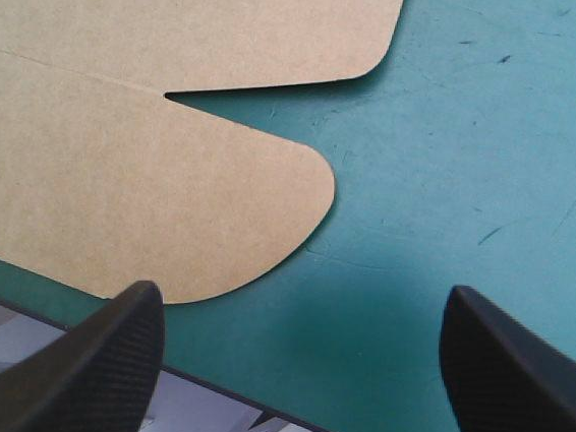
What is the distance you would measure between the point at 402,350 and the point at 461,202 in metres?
0.07

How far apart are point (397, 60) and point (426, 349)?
12.7 cm

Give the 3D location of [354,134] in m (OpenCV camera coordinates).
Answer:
(0.030, -0.037, 0.226)

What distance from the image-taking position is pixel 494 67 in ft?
0.72

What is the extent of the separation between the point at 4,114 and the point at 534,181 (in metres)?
0.25

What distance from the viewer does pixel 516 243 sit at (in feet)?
0.69

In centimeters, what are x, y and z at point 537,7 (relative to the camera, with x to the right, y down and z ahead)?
(11.0, -9.2, 21.7)

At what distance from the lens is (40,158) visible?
0.25 meters

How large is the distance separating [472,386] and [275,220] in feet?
0.44

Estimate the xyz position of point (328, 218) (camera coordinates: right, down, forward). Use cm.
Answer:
(1.8, 0.1, 22.5)

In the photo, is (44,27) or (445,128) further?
(44,27)

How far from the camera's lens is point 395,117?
0.733 ft

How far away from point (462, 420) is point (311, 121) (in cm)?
14.9

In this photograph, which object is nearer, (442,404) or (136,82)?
(442,404)

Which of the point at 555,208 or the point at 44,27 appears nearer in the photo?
the point at 555,208

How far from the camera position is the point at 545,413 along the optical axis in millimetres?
77

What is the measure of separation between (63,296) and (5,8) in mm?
151

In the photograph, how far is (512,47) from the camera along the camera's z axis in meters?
0.22

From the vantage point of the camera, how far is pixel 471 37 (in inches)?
8.69

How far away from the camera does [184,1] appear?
0.800ft

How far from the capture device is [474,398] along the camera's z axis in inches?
4.10
